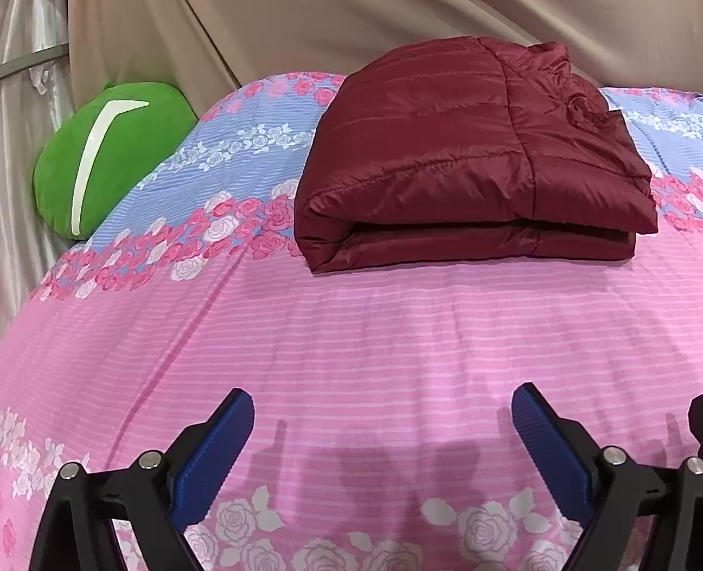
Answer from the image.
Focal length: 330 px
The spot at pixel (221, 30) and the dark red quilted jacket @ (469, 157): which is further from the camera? The spot at pixel (221, 30).
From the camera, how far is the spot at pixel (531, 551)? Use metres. 0.076 m.
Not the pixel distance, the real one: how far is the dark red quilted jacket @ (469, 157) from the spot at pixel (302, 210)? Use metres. 0.099 m.
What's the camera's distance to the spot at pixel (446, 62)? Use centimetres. 23.8 cm.
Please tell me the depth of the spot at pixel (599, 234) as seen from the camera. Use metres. 0.160 m.
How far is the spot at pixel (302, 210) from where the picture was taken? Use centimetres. 19.4 cm.
